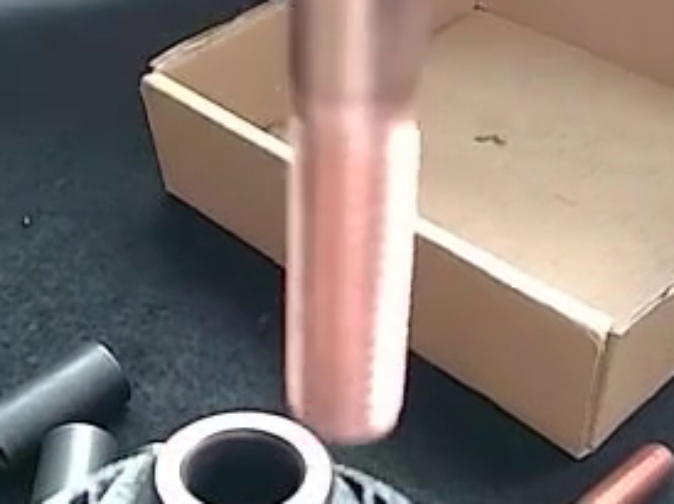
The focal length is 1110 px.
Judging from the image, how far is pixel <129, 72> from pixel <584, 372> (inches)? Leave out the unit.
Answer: 8.6
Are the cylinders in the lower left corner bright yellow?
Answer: No, they're dark grey.
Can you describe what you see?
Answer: I see a copper-coloured metal rod upright above a round metal opening, with an open cardboard box behind it and some dark cylinders and another reddish rod on a dark surface.
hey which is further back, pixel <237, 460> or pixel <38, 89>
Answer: pixel <38, 89>
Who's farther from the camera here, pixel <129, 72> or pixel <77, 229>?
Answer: pixel <129, 72>
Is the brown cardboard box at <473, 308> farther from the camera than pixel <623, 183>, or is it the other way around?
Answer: pixel <623, 183>
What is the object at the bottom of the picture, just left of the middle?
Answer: It is a metal part with a round, open ring at its top.
